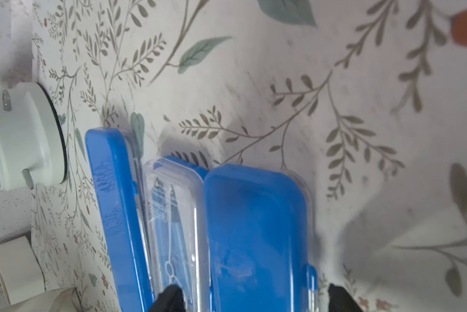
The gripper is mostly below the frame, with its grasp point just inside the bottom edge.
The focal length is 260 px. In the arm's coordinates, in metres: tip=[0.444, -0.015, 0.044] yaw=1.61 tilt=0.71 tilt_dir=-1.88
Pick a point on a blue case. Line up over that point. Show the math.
Blue case: pixel (257, 224)
Where the gripper would land: (275, 285)
Error right in the picture ~ -0.008 m
Error up in the picture ~ 0.022 m
Picture right, in the arm's axes = (cos(yaw), sin(yaw)) = (cos(1.61), sin(1.61)) = (-0.039, 0.999)
Picture up, in the arm's axes = (-sin(yaw), cos(yaw)) = (-0.999, -0.039)
Move = error right * picture right + error up * picture up = -0.008 * (-0.039, 0.999) + 0.022 * (-0.999, -0.039) = (-0.022, -0.009) m
Goal = tip + move = (0.444, -0.015) + (-0.022, -0.009) = (0.422, -0.024) m
Length of the move = sqrt((-0.022)**2 + (-0.009)**2) = 0.024 m
Lined up to begin with (within 0.02 m)? 0.024 >= 0.02, so no
